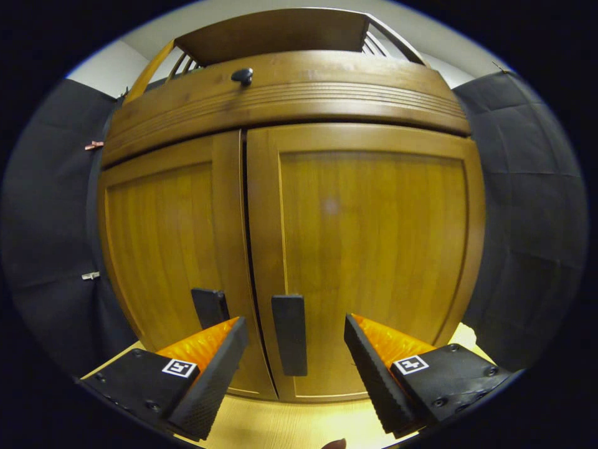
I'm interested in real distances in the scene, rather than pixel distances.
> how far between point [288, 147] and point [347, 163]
I'd say 6 centimeters.
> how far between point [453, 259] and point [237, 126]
29 centimeters
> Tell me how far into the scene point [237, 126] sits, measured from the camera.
It's 18 centimeters away.
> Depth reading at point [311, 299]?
Depth: 19 centimeters.
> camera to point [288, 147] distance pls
Roughly 17 centimeters from the viewpoint.
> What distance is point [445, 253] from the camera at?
I'd say 18 centimeters.
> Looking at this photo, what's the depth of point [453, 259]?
I'd say 18 centimeters.
